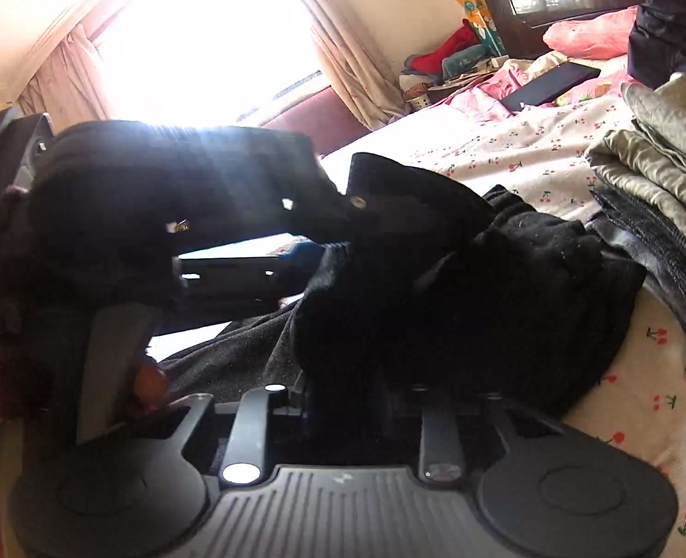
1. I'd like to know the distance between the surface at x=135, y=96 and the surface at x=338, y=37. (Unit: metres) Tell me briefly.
Best guess: 1.53 m.
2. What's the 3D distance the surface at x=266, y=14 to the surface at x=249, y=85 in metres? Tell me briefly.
Approximately 0.53 m.
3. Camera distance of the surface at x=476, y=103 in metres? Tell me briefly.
Looks like 0.68 m.
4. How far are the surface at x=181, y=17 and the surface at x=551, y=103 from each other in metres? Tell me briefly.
I'd say 2.46 m.
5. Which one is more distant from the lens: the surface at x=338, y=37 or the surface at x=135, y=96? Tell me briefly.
The surface at x=135, y=96 is farther.
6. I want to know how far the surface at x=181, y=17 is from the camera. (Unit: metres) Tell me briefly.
It's about 1.70 m away.
